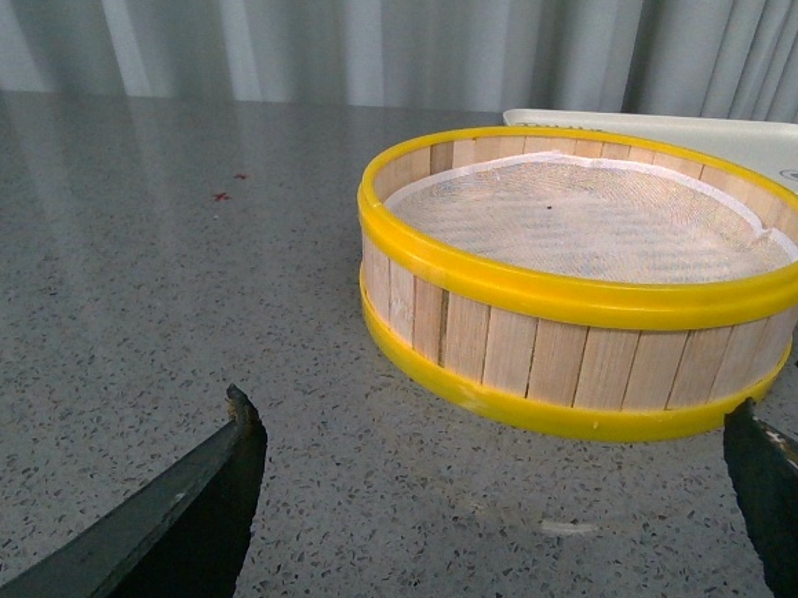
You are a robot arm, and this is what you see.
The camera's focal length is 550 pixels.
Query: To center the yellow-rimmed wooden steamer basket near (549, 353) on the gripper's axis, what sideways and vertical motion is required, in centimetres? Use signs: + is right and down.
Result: 3.0, 4.0
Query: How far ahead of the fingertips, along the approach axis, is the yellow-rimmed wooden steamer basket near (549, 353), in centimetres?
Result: 8.4
